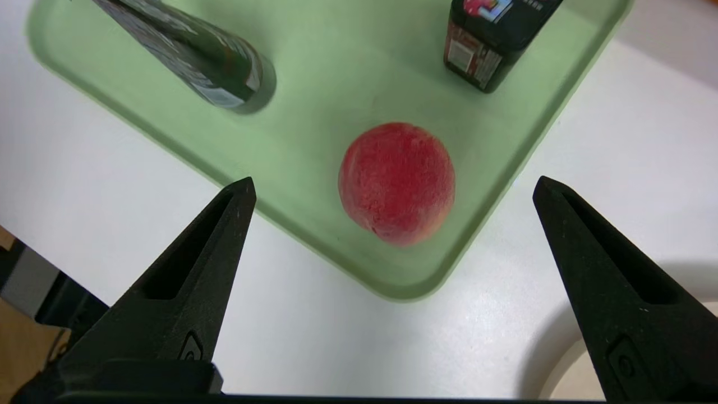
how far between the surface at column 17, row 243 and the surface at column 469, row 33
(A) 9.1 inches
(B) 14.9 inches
(B) 14.9 inches
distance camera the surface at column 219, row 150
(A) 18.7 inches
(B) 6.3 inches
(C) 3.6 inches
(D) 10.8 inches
(D) 10.8 inches
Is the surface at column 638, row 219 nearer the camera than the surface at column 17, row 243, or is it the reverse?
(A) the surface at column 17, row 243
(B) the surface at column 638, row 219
(B) the surface at column 638, row 219
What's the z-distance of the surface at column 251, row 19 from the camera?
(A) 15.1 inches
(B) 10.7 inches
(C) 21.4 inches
(B) 10.7 inches
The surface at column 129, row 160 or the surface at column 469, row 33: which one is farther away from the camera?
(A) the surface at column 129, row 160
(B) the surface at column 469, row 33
(A) the surface at column 129, row 160
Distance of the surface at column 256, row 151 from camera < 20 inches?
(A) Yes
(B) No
(A) Yes
